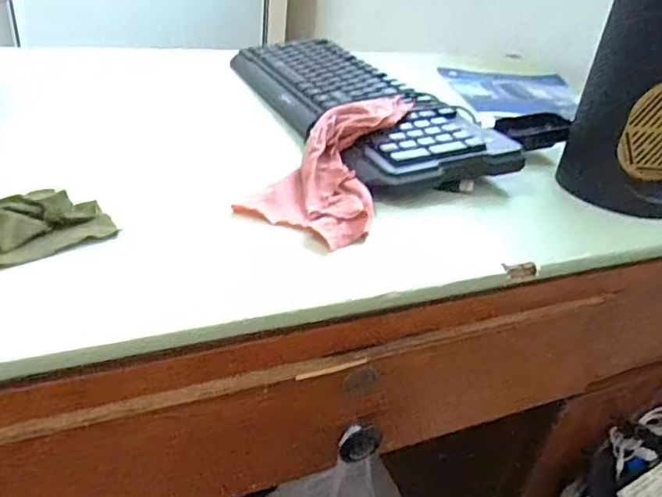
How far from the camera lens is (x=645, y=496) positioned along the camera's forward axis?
1.940ft

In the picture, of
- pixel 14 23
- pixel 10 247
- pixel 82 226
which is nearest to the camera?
pixel 10 247

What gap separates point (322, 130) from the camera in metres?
0.499

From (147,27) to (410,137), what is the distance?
4.936 feet

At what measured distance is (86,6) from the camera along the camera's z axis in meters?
1.650

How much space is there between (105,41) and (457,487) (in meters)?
1.592

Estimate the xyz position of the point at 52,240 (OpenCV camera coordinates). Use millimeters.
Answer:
(-183, -5, 366)

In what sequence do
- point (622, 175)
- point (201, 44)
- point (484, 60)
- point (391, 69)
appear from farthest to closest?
point (201, 44)
point (484, 60)
point (391, 69)
point (622, 175)

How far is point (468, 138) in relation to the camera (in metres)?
0.508

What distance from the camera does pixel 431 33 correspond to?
1.377 metres

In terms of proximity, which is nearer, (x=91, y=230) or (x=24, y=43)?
(x=91, y=230)

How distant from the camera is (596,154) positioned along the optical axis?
511 mm

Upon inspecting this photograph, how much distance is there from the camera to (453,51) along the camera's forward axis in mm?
1344

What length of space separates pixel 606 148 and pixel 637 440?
34.9 centimetres

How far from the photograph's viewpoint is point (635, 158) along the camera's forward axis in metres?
0.490

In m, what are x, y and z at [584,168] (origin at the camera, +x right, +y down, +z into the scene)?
(0.239, -0.075, 0.526)

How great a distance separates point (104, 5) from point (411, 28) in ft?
3.065

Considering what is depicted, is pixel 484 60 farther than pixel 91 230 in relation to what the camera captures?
Yes

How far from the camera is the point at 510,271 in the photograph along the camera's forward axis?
406mm

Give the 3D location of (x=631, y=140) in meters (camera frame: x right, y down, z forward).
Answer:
(0.261, -0.094, 0.484)

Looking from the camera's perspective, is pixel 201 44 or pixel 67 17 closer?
pixel 67 17

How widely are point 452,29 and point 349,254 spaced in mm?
1022

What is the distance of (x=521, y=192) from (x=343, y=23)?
4.182 ft
